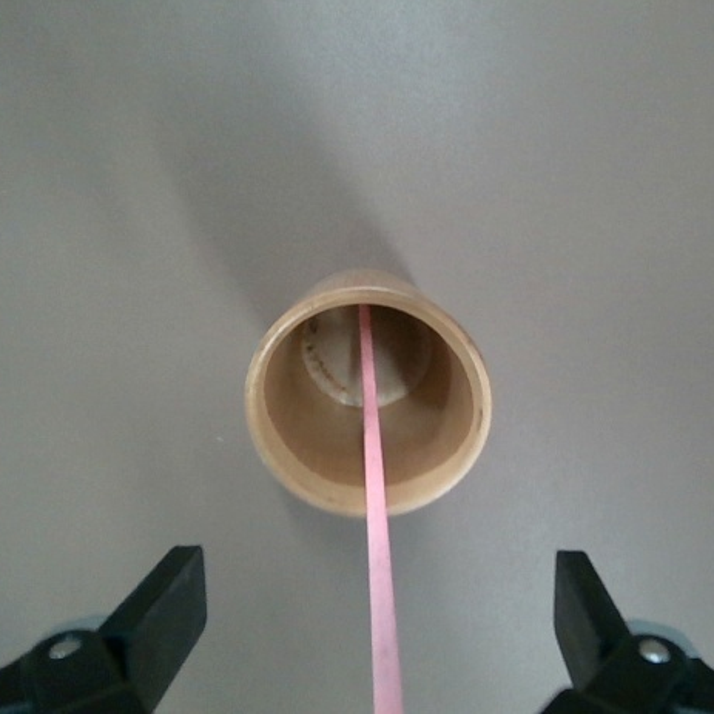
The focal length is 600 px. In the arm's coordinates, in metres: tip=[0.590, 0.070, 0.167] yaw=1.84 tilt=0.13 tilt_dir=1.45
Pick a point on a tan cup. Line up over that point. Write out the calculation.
Tan cup: at (440, 440)
Where the gripper would land: (381, 531)
Error right in the picture: about 0.026 m
Error up in the picture: about 0.012 m
Picture right, in the arm's axes = (cos(yaw), sin(yaw)) = (cos(1.84), sin(1.84)) = (-0.266, 0.964)
Picture up, in the arm's axes = (-sin(yaw), cos(yaw)) = (-0.964, -0.266)
Move = error right * picture right + error up * picture up = 0.026 * (-0.266, 0.964) + 0.012 * (-0.964, -0.266) = (-0.018, 0.022) m
Target = tip + move = (0.590, 0.070) + (-0.018, 0.022) = (0.572, 0.092) m
Length of the move = sqrt((-0.018)^2 + 0.022^2) = 0.028 m
Lined up to begin with (within 0.02 m)? 0.028 >= 0.02, so no
